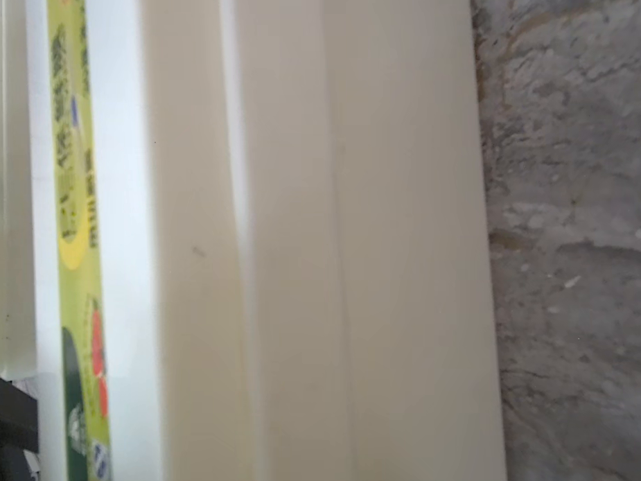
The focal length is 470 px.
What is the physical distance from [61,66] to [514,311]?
12.0 centimetres

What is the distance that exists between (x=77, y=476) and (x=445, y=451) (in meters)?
0.08

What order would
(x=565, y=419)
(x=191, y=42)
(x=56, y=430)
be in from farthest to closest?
(x=565, y=419)
(x=56, y=430)
(x=191, y=42)

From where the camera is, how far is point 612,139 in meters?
0.12

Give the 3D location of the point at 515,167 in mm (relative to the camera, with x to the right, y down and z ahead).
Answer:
(49, -17, 129)

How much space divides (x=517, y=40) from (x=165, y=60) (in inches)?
3.86

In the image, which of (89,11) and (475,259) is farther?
(475,259)

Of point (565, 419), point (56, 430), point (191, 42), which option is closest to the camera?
point (191, 42)

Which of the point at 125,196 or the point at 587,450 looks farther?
the point at 587,450

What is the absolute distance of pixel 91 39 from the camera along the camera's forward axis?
75 millimetres

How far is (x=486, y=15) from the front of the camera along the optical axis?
0.440 ft

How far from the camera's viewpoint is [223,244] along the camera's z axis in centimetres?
6.9

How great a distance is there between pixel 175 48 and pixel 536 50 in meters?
0.10

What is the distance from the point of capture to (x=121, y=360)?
71 mm

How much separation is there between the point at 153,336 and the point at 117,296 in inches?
0.50

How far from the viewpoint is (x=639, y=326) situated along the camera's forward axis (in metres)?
0.11

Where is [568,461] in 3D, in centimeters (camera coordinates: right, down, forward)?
(5.9, 5.0, 11.9)

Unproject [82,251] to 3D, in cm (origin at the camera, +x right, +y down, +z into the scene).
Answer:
(-4.6, 0.2, 8.4)

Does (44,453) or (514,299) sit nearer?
(44,453)

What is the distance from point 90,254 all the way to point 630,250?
11.3 centimetres

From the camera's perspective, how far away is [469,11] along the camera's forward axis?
13.5 cm

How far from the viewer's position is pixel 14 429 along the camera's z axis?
13.1 centimetres

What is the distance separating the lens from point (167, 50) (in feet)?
0.21
